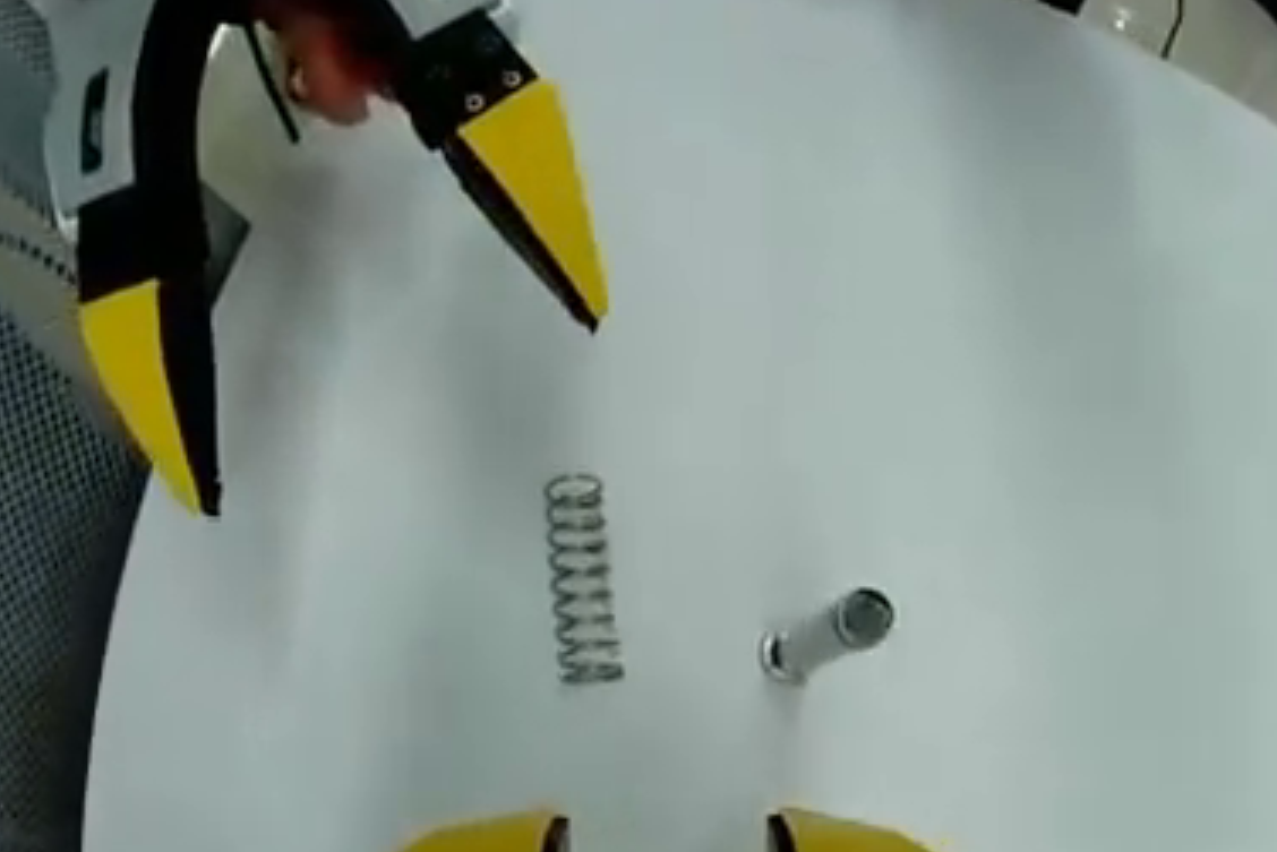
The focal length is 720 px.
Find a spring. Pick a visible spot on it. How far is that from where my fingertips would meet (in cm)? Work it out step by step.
Where the fingertips would meet: at (663, 841), depth ≈ 12.5 cm
Spring: at (589, 646), depth ≈ 17.9 cm
Forward = object depth − fingertip depth = 17.9 − 12.5 = 5.4 cm
Right of the fingertips ≈ -1.7 cm
Down from the fingertips ≈ -2.8 cm
Distance = √(forward² + right² + down²) = √(5.4² + (-1.7)² + (-2.8)²) = 6.3 cm
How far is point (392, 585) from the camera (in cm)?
18.2
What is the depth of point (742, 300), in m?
0.22
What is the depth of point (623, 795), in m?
0.17
